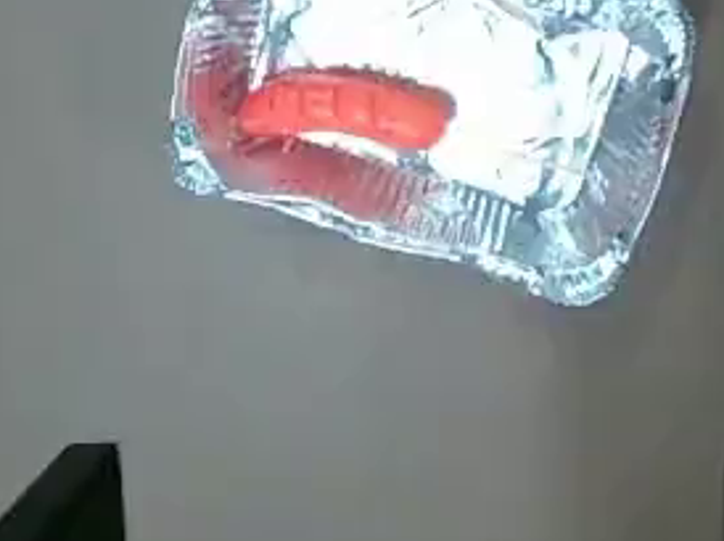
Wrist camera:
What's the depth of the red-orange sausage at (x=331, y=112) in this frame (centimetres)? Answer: It's about 49.5cm away.
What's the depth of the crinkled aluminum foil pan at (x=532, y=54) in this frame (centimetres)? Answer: It's about 47.1cm away.
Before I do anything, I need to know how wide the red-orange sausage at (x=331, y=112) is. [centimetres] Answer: Around 3.2cm across.
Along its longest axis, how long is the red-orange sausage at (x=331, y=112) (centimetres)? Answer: That's around 10.2cm.
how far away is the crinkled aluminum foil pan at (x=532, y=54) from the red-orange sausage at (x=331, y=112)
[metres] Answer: About 0.102m.
